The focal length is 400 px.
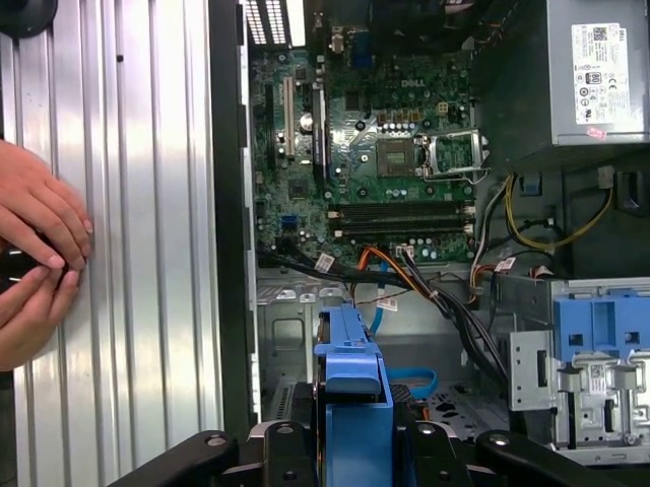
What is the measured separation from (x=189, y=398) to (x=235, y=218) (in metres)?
0.282

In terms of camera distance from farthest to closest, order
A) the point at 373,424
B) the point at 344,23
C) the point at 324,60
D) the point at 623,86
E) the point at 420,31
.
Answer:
1. the point at 324,60
2. the point at 344,23
3. the point at 420,31
4. the point at 623,86
5. the point at 373,424

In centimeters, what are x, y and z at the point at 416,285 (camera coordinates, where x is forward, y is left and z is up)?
(40.0, -9.3, -3.6)

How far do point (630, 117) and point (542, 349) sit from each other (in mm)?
194

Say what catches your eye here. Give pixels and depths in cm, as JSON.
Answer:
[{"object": "disk", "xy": [352, 390], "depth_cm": 12.5}]

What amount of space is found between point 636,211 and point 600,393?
0.476 feet

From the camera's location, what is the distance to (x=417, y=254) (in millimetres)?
452

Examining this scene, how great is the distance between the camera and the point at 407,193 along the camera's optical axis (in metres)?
0.454

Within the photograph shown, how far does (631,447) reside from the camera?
0.309 meters

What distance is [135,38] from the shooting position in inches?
18.57

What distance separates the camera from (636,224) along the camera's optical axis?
36.0 centimetres

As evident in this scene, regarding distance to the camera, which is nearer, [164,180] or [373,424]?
[373,424]

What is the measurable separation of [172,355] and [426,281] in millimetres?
304

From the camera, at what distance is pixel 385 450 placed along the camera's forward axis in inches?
4.90

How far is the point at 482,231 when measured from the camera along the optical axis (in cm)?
45.0

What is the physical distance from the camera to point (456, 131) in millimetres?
447

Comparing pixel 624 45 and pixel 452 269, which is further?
pixel 452 269

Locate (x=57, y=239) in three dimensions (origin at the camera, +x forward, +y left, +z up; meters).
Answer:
(0.431, 0.287, 0.010)
